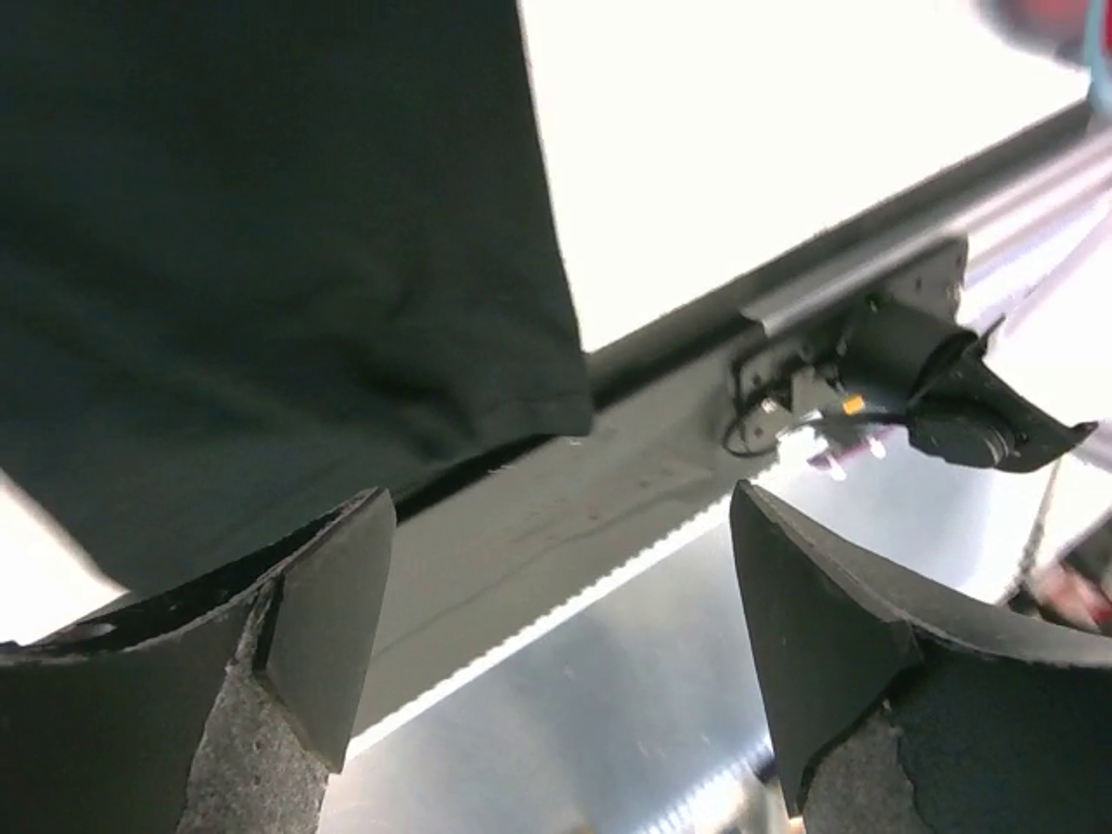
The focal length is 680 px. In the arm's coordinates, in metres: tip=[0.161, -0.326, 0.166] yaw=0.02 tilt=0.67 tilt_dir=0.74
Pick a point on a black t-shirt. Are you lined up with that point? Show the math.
Black t-shirt: at (284, 285)
Going straight down, the gripper lands at: (363, 321)
Gap right in the image ≈ -0.027 m
Gap up in the image ≈ 0.018 m
Image right, in the arm's axes = (cos(yaw), sin(yaw)) = (cos(0.02), sin(0.02)) = (1.000, 0.020)
Image up, in the arm's axes = (-sin(yaw), cos(yaw)) = (-0.020, 1.000)
Move = gap right × image right + gap up × image up = -0.027 × (1.000, 0.020) + 0.018 × (-0.020, 1.000) = (-0.027, 0.017) m
Target = tip + move = (0.161, -0.326) + (-0.027, 0.017) = (0.134, -0.309) m
Distance to move = √((-0.027)² + 0.017²) = 0.032 m
Lined up (within 0.02 m)? 0.032 ≥ 0.02, so no
